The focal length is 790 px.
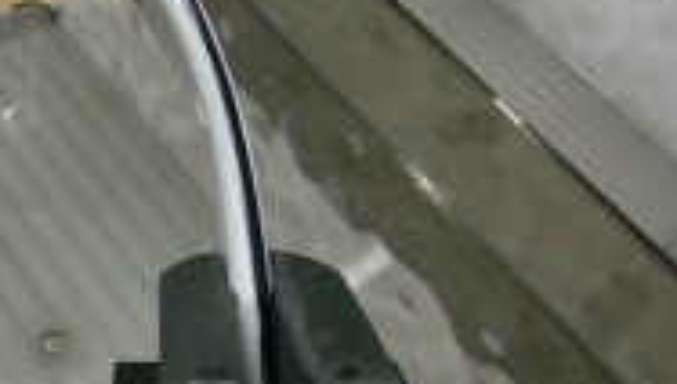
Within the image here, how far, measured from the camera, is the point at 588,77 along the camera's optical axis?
0.38 meters

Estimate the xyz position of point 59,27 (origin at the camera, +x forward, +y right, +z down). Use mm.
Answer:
(289, -105, -63)

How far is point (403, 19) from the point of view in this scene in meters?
0.23

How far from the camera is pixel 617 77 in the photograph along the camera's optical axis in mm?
367

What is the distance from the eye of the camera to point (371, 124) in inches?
7.92

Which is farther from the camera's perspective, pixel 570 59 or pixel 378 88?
pixel 570 59

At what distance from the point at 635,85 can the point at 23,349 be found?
0.27 metres

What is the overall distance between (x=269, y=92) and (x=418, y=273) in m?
0.06

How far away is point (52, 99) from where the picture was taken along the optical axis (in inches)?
10.56

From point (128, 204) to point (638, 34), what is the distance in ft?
0.73

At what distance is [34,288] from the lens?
22.2 centimetres

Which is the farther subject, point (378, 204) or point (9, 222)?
point (9, 222)

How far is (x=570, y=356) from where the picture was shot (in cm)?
18.4

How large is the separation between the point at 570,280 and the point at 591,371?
50 mm

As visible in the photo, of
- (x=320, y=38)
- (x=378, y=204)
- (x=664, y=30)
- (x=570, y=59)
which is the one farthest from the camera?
(x=570, y=59)

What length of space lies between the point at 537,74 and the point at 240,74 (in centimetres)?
18.1

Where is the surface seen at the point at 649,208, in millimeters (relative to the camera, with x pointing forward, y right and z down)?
(340, 120, 8)

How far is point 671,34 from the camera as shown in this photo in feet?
1.14

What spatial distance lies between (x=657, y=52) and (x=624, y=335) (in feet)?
0.55

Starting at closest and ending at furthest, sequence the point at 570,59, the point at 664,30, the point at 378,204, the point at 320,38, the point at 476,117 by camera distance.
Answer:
the point at 378,204 < the point at 476,117 < the point at 320,38 < the point at 664,30 < the point at 570,59

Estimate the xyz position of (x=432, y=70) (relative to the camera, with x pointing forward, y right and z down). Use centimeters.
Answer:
(23.3, 2.5, -3.3)

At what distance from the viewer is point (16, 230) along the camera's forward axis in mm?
231

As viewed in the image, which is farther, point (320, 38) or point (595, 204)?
point (320, 38)
